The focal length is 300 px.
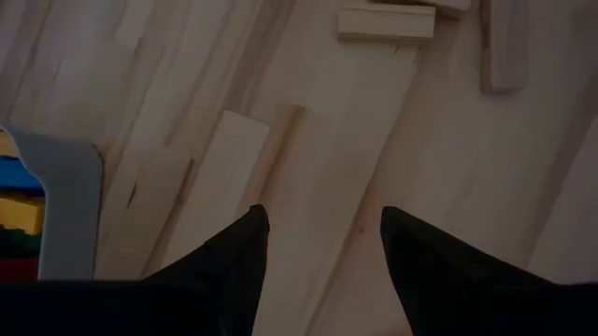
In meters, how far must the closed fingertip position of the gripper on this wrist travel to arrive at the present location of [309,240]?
0.146

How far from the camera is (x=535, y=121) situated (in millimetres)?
236

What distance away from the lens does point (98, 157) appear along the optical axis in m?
0.261

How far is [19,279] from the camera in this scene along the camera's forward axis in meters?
0.217

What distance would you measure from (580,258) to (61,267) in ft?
1.308

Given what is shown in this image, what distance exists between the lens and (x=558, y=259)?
23.4 cm

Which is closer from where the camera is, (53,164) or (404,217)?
(404,217)

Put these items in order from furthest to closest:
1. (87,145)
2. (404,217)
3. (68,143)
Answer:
(87,145)
(68,143)
(404,217)

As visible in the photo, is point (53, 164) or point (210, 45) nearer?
point (53, 164)

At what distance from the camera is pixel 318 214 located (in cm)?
25.0

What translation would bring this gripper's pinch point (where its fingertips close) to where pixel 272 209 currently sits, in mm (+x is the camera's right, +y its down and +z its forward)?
(-34, 14, 143)

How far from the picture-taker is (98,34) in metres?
0.267

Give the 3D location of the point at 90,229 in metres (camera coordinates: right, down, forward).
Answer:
(-0.178, 0.050, 0.253)

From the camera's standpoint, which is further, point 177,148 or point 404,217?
point 177,148

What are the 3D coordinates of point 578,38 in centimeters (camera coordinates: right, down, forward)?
(21.6, -10.3, 23.3)

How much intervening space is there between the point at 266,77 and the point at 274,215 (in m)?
0.116

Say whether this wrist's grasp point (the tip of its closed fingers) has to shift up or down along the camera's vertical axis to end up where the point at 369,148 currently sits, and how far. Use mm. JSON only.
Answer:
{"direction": "up", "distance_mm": 37}

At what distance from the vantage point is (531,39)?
0.236m

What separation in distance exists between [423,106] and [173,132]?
0.211 meters

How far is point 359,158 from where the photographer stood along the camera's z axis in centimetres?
24.7

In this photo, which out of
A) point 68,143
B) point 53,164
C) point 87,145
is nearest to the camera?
point 53,164

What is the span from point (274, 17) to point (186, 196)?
169mm

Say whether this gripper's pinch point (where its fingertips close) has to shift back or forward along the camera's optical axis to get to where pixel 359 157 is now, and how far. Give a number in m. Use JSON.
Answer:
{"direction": "forward", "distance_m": 0.138}

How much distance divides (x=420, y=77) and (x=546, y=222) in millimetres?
151

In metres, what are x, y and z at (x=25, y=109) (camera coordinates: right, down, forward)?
(-0.251, -0.055, 0.272)

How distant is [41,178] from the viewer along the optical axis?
201 millimetres

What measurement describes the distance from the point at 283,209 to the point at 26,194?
19.0cm
